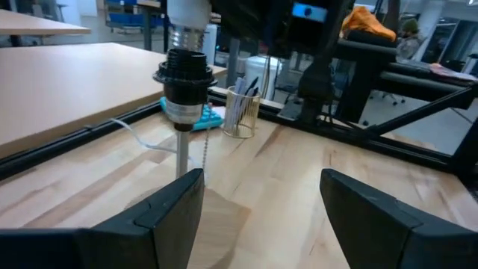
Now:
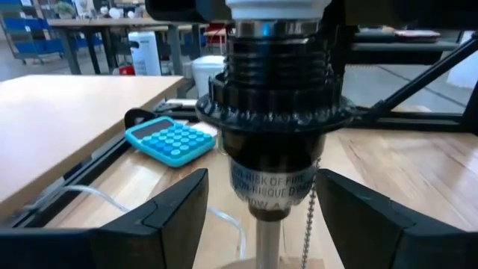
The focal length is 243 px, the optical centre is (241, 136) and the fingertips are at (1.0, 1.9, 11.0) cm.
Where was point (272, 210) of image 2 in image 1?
[184, 123]
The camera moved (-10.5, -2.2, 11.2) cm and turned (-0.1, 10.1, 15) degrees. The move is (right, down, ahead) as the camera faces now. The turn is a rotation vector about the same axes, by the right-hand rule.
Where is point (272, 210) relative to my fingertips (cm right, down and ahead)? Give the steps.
In image 1: (184, 123)
Lens distortion: small
Without the rotation = (184, 123) rotated by (0.1, -10.1, -15) degrees = (135, 144)
Disparity in x = 135 - 272 = -137 px
Pixels from centre = 135 - 241 = -106 px
Depth = (focal length · move right - pixels from centre · move ahead) / disparity = (243 · (-10.5) - (-106) · 11.2) / (-137) = (-2551.5 - (-1187.2)) / (-137) = -1364.3 / (-137) = 10.0 cm
Right of the camera = (x - centre x) · depth / focal length = (272 - 241) · 10.0 / 243 = 1.3 cm
Down from the camera = (y - centre y) · depth / focal length = (210 - 136) · 10.0 / 243 = 3.0 cm
From the fingertips = (right, down, depth) - fingertips = (1.3, 3.0, 10.0) - (1.0, 1.9, 11.0) = (0.3, 1.1, -1.0) cm
Between the fingers? yes
